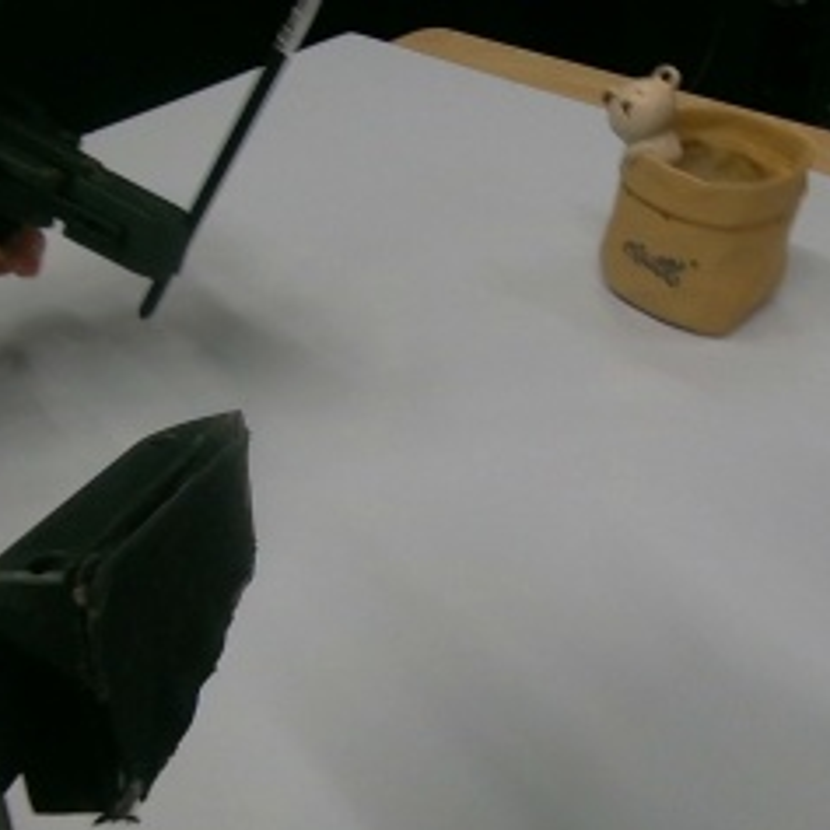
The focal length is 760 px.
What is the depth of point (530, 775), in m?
0.22
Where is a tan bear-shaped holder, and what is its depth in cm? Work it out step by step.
Location: (695, 239)
Endpoints: (676, 323), (730, 109)
Span in pixels = √((730 - 676)² + (323 - 109)²) = 221 px
True span ≈ 10.0 cm
Distance = focal length · true span / span in pixels = 760 · 10.0 / 221 = 34.4 cm
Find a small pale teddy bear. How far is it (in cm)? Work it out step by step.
Location: (639, 99)
Endpoints: (611, 116), (674, 113)
Span in pixels = √((674 - 611)² + (116 - 113)²) = 63 px
True span ≈ 2.5 cm
Distance = focal length · true span / span in pixels = 760 · 2.5 / 63 = 30.2 cm
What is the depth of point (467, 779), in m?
0.22
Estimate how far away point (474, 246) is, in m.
0.41
